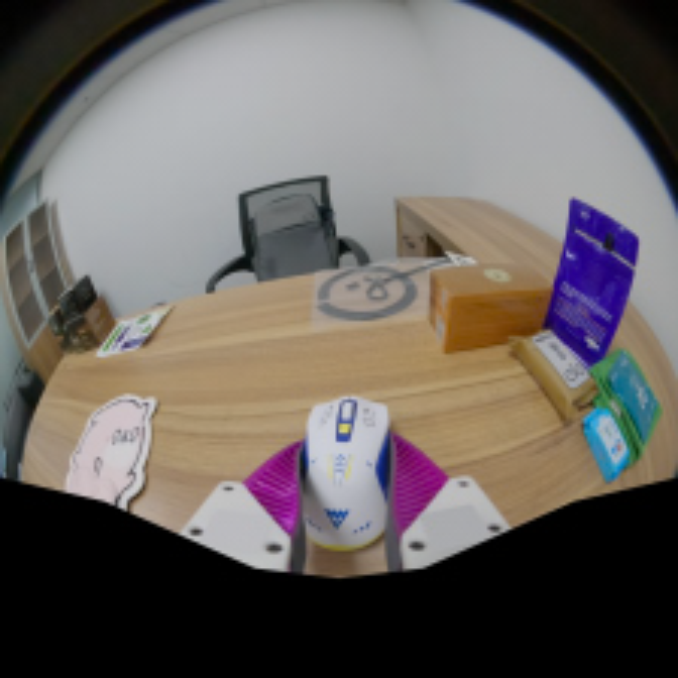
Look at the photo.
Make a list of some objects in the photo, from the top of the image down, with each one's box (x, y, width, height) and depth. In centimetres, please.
1. black mesh office chair: [206, 176, 163, 118], 96.1 cm
2. wooden cabinet: [397, 206, 48, 51], 91.8 cm
3. clear plastic bag: [312, 257, 142, 70], 41.2 cm
4. brown cardboard box: [430, 263, 121, 91], 24.7 cm
5. white green card: [97, 306, 76, 51], 44.4 cm

